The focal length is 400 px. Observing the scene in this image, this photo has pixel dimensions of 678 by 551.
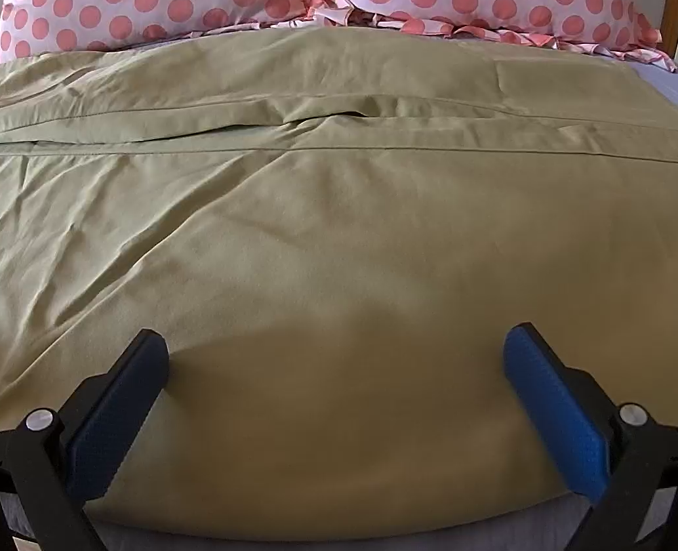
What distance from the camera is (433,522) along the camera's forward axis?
106mm

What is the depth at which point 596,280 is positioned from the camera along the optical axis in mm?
156

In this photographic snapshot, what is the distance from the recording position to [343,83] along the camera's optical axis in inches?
10.24

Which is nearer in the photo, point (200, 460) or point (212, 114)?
point (200, 460)

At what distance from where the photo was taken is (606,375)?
0.422 feet

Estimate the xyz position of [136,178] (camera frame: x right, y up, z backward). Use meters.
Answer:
(-0.118, 0.053, -0.208)

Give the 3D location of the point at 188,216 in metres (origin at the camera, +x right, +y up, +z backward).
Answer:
(-0.073, 0.027, -0.185)

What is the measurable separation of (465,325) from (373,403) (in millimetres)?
46

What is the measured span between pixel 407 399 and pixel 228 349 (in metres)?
0.07

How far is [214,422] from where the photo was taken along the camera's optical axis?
0.12 m

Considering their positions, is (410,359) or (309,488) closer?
(309,488)

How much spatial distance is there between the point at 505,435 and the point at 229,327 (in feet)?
0.35

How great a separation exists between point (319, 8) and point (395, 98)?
0.22 m

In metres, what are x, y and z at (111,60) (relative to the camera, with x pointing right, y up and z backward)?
(-0.241, 0.214, -0.326)

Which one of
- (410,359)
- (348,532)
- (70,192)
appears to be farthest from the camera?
(70,192)

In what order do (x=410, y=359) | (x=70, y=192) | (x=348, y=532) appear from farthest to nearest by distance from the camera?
(x=70, y=192)
(x=410, y=359)
(x=348, y=532)

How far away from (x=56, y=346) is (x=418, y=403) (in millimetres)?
146

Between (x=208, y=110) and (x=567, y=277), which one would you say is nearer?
(x=567, y=277)

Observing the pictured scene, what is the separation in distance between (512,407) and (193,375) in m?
0.11

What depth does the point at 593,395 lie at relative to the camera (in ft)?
0.26

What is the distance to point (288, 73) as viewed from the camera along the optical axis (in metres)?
0.26

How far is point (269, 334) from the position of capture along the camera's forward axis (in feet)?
0.48

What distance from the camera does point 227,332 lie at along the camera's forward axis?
147 mm
